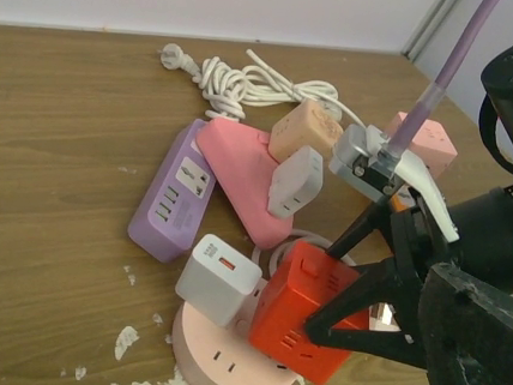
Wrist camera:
Would a person carrying the purple strip located at (171, 196) over to the pink strip located at (249, 179) have to move it toward the right or the left side of the photo?
Right.
Which vertical direction in the image takes the gripper away from the red adapter, down or up?
Up.
In the image, going from the peach cube located at (306, 127) to the purple strip located at (171, 196), is the direction up or down?
Down.
What vertical direction in the picture is the pink strip located at (249, 179) from the red adapter, up or down?
Up.
Judging by the photo, is the charger more to the left or more to the right than the peach cube located at (306, 127)?
Left.
